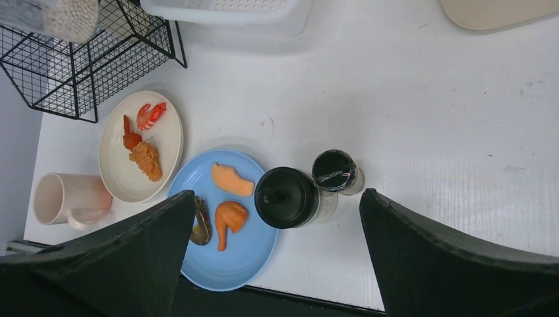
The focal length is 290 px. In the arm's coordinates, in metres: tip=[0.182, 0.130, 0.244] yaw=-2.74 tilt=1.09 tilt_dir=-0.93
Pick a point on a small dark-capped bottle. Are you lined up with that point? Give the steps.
Small dark-capped bottle: at (336, 172)
Spot straight below the gripper: (353, 201)
Offset right in the image ~ 0.003 m
Offset up in the image ~ 0.026 m
Image right, in the arm's axes = (cos(yaw), sin(yaw)) = (cos(-2.74), sin(-2.74)) = (-0.920, -0.391)
Image up, in the arm's axes = (-sin(yaw), cos(yaw)) = (0.391, -0.920)
Move = offset right * image right + offset up * image up = 0.003 * (-0.920, -0.391) + 0.026 * (0.391, -0.920) = (0.007, -0.025) m
Goal = tip + move = (0.182, 0.130) + (0.007, -0.025) = (0.189, 0.105) m
Distance to move = sqrt(0.007**2 + (-0.025)**2) = 0.026 m
Lined up (within 0.02 m)? 0.026 >= 0.02, so no
